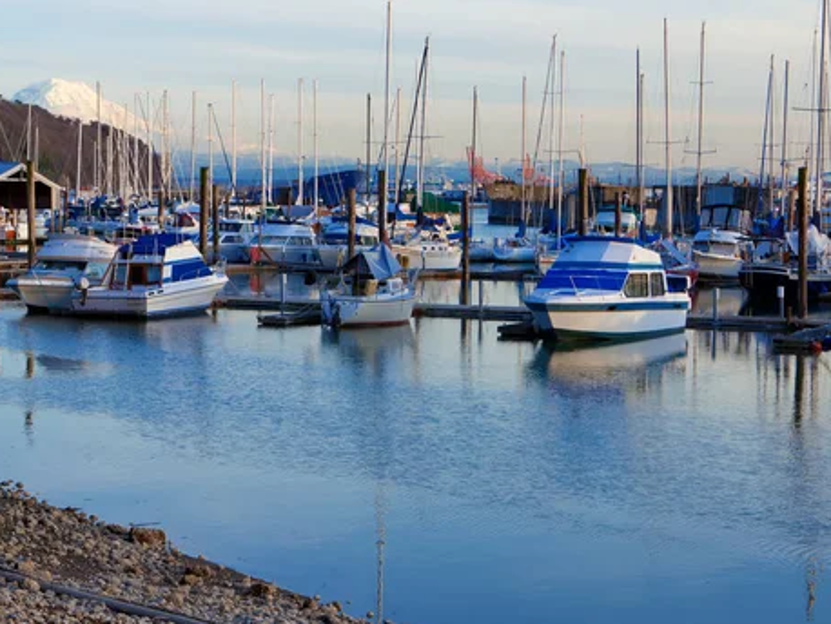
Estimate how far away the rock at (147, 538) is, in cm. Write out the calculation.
Edges: (129, 534), (166, 539)
Actual span ~ 40.9 cm
Span in the image = sqrt((166 - 129)**2 + (539 - 534)**2) = 37 px
Focal length ~ 1490 px
Distance from the camera = focal length * actual span / span in the image = 1490 * 40.9 / 37 = 1647.1 cm
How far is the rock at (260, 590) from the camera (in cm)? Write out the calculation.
Edges: (248, 586), (278, 595)
Actual span ~ 29.2 cm
Span in the image = sqrt((278 - 248)**2 + (595 - 586)**2) = 31 px
Distance from the camera = focal length * actual span / span in the image = 1490 * 29.2 / 31 = 1403.5 cm
